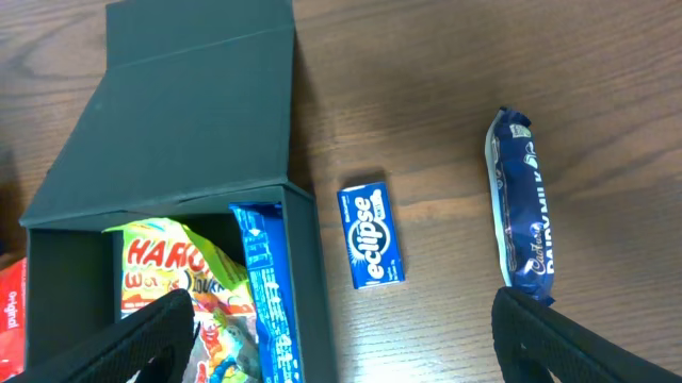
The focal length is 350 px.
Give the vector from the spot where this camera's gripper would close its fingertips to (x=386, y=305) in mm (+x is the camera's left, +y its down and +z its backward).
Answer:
(-39, 57, -180)

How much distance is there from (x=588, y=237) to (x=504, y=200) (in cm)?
7.3

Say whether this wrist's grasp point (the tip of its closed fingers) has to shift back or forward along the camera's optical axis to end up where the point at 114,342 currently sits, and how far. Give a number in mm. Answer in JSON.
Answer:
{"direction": "back", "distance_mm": 27}

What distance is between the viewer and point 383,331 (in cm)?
27.2

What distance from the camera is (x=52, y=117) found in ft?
1.17

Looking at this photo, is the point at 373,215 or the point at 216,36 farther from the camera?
the point at 216,36

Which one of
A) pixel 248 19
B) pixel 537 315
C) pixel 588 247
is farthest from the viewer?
pixel 248 19

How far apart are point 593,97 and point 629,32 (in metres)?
0.06

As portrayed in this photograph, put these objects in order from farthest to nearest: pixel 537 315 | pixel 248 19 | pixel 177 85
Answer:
pixel 248 19
pixel 177 85
pixel 537 315

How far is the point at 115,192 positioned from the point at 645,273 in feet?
1.27

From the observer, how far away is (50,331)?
25.0cm

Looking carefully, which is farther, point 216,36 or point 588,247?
point 216,36

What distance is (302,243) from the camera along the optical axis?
0.801ft

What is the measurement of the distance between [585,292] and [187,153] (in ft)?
1.02

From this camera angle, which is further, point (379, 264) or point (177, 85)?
point (177, 85)

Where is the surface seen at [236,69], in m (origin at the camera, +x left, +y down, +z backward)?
(0.089, -0.106, -0.302)

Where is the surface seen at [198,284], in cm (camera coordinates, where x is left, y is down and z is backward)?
(11.0, 7.5, -27.3)

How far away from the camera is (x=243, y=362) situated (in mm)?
259

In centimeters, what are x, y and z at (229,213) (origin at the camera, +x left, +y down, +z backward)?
(9.1, 2.0, -29.1)

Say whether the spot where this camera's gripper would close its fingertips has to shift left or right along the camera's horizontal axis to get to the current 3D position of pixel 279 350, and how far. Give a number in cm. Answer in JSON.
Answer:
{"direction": "left", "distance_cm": 4.1}

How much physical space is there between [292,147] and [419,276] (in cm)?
15.3

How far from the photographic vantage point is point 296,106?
1.027ft

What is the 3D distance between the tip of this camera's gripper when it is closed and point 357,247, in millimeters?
169

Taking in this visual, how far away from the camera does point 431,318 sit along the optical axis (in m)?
0.27

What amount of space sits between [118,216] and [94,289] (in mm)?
89

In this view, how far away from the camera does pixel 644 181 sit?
0.845 ft

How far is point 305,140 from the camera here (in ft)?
1.01
